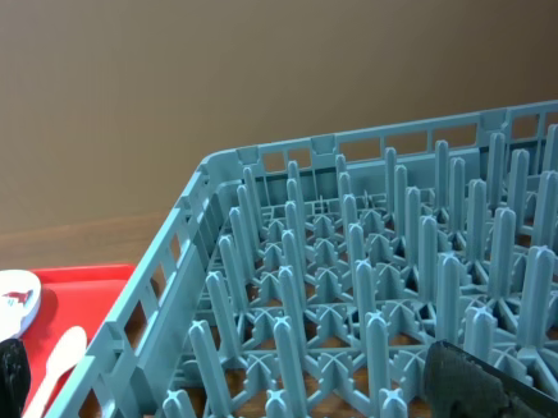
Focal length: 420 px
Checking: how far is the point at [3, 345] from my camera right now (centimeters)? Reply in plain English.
The point at [3, 345] sits 8.0cm from the camera.
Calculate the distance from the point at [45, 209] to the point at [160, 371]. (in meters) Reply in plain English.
The segment joining the point at [45, 209] and the point at [160, 371] has a length of 0.474m.
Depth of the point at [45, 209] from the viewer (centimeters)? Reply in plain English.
The point at [45, 209] appears at a camera distance of 64.5cm.
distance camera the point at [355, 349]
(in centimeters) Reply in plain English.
Measured from the camera, the point at [355, 349] is 32.0cm away.
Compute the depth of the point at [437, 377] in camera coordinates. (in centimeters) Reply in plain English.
The point at [437, 377] sits 9.5cm from the camera.
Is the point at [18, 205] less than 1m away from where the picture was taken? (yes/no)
yes
